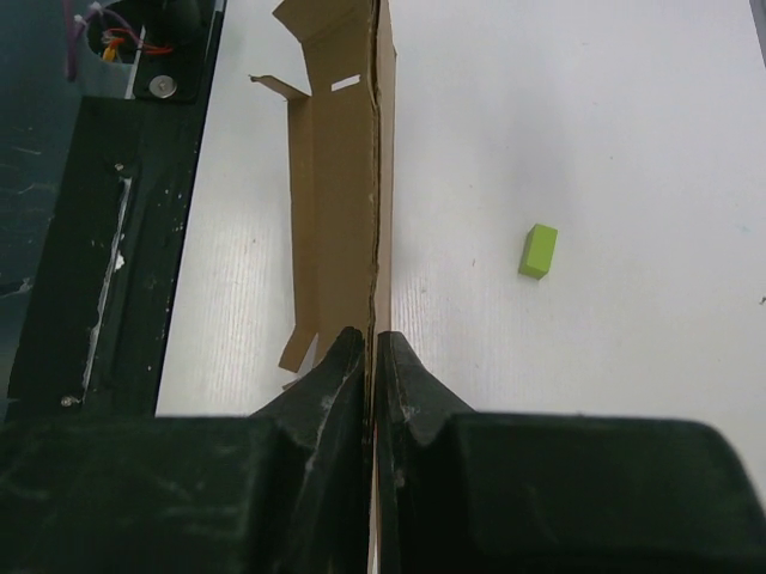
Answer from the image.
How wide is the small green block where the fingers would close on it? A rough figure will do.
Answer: Somewhere near 29 mm.
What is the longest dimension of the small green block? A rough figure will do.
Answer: Around 54 mm long.
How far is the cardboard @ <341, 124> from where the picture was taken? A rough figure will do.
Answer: It's roughly 277 mm from the lens.
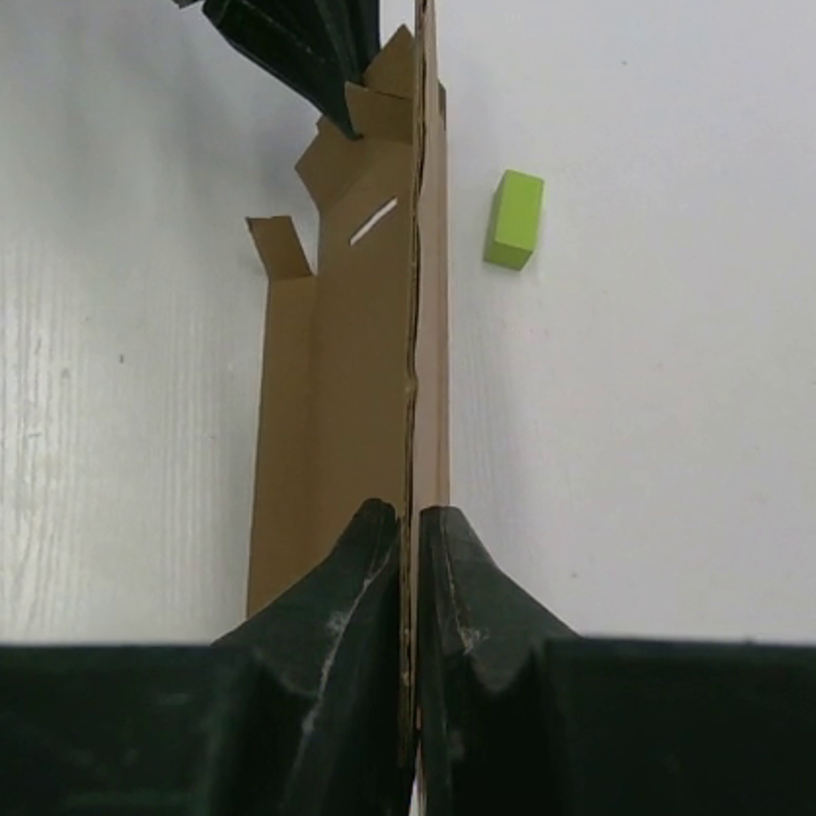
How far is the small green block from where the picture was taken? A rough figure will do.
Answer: It's roughly 446 mm from the lens.
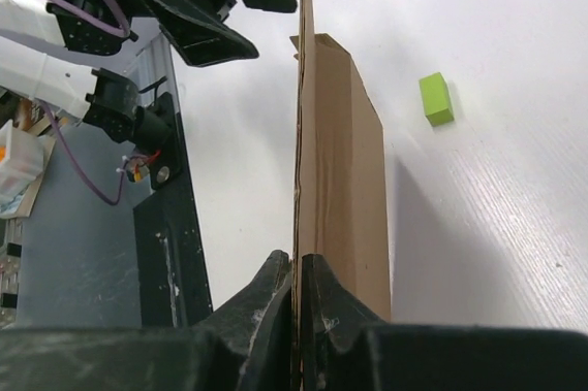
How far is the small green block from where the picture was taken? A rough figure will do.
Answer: It's roughly 433 mm from the lens.
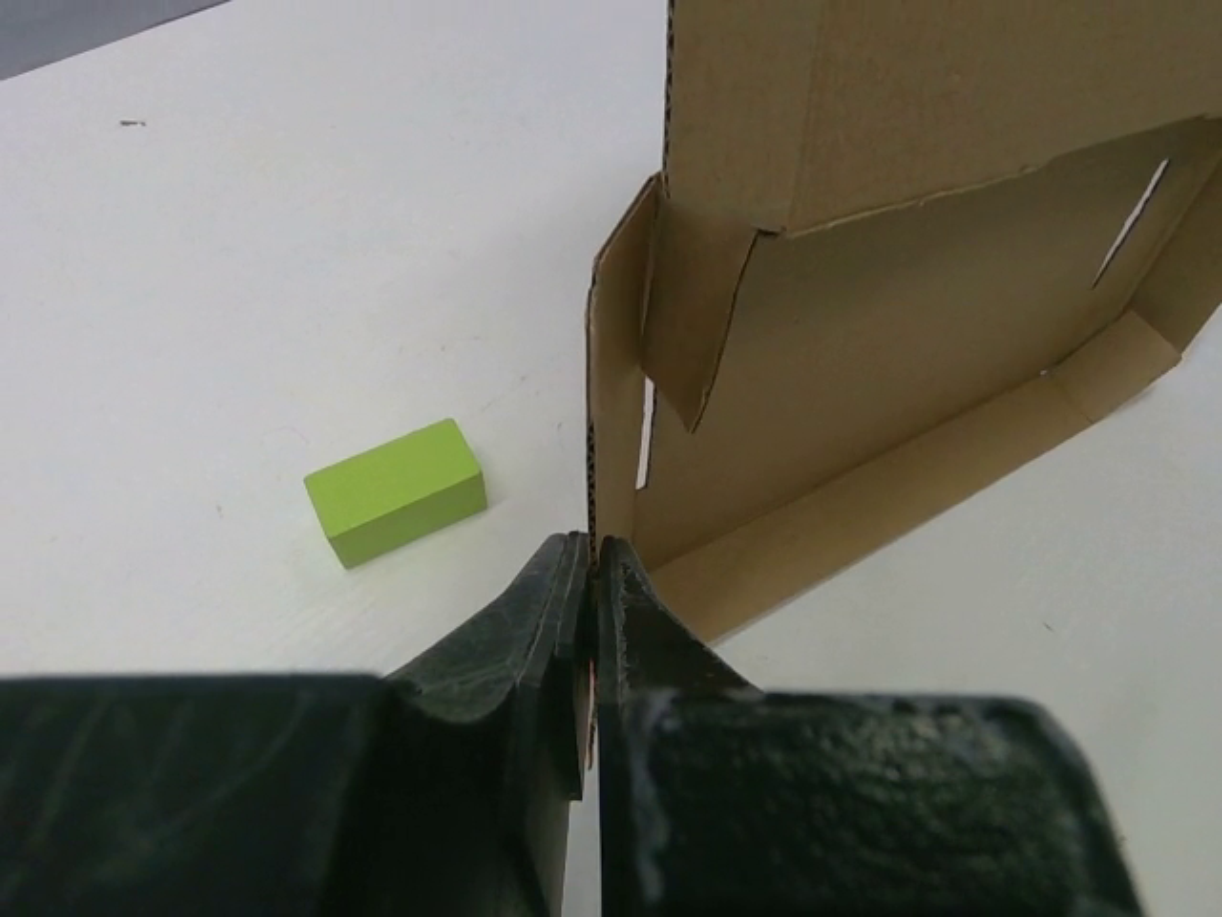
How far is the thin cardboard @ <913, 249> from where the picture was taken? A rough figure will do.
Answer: It's roughly 190 mm from the lens.
